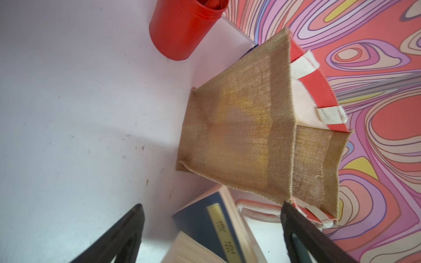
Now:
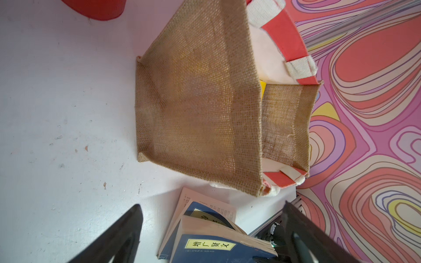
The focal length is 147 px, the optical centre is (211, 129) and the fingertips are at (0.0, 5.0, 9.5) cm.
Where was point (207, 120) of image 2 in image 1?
[247, 141]
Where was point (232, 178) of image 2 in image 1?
[264, 191]
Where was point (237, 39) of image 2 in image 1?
[280, 85]
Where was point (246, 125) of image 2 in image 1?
[281, 148]
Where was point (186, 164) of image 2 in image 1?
[222, 175]
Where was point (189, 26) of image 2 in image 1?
[242, 72]
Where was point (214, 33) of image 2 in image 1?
[262, 80]
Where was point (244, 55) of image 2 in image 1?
[285, 97]
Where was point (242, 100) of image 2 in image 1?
[279, 129]
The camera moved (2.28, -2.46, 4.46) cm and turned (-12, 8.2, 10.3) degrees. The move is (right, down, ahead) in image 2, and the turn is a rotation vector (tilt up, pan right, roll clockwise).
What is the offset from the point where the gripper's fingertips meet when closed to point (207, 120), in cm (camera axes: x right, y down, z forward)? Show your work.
Same point in image 1: (247, 141)
Lens distortion: small
Without the rotation = (247, 141) rotated by (12, -8.2, -10.3) degrees = (224, 106)
Shift in x = 224 − 207 = 17 px
Pixels from centre = 224 − 211 = 13 px
Depth = (focal length × move right − pixels from centre × move ahead) / shift = (147 × 2.28 − 13 × 4.46) / 17 = (335.16 − 57.98) / 17 = 277.18 / 17 = 16.3 cm
Right of the camera = (x − centre x) × depth / focal length = (207 − 211) × 16.3 / 147 = -0.4 cm
Down from the camera = (y − centre y) × depth / focal length = (120 − 129) × 16.3 / 147 = -1.0 cm
Offset = (right, down, depth) − fingertips = (-0.4, -1.0, 16.3) − (0.0, 5.0, 9.5) = (-0.4, -6.0, 6.8) cm
If I closed now, would that point be between the fingertips? no
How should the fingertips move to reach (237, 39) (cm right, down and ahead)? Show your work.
Same point in image 1: (280, 85)
Lens distortion: small, but non-square pixels can throw off triangulation
Depth ≈ 12.4 cm
Right of the camera ≈ 2.2 cm
Down from the camera ≈ -7.1 cm
Offset = (right, down, depth) − fingertips = (2.2, -7.1, 12.4) − (0.0, 5.0, 9.5) = (2.2, -12.1, 2.9) cm
If I closed now, would that point be between the fingertips? no
